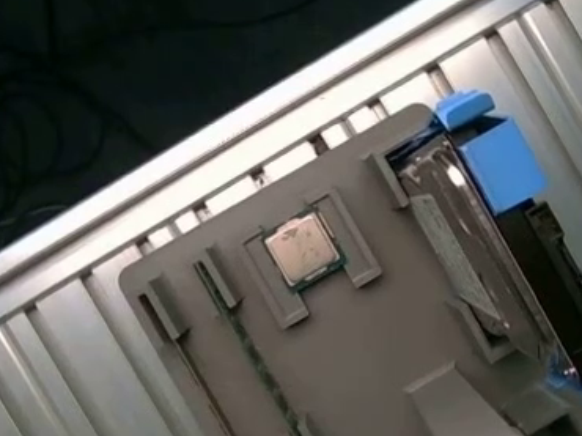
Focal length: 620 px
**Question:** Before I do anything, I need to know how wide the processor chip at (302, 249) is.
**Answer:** 0.033 m

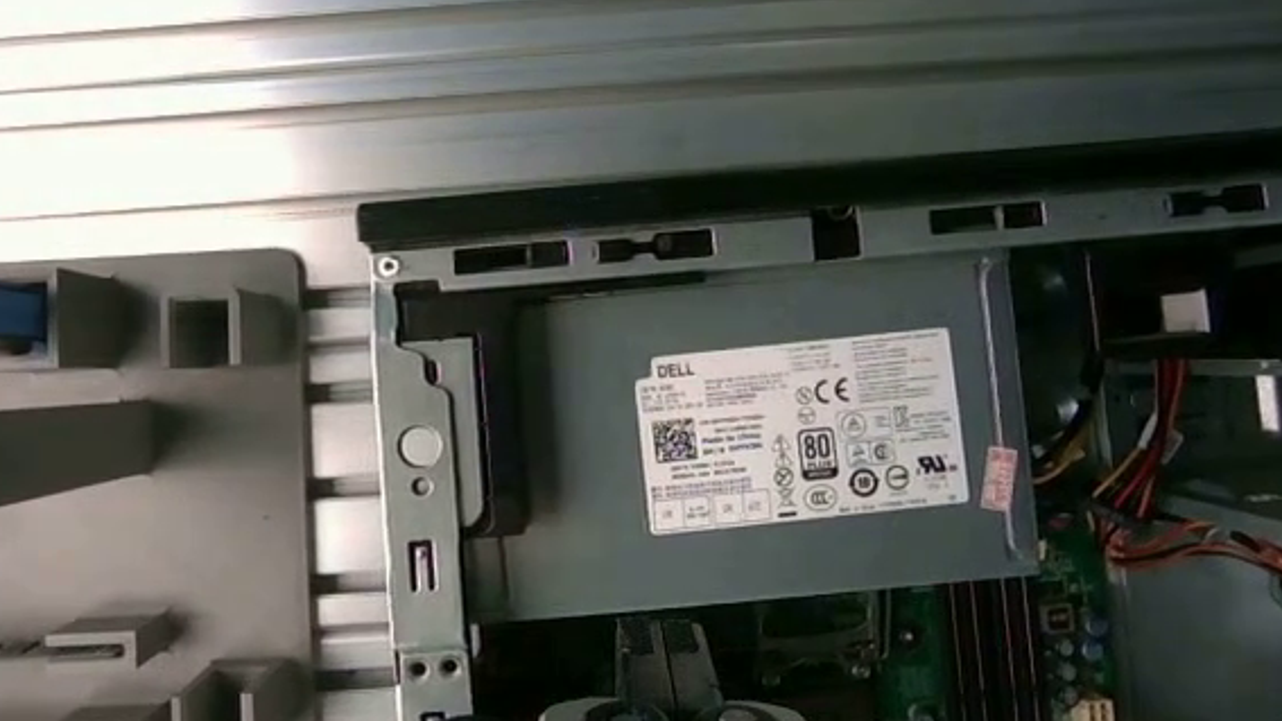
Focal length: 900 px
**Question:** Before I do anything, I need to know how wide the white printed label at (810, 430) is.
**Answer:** 0.042 m

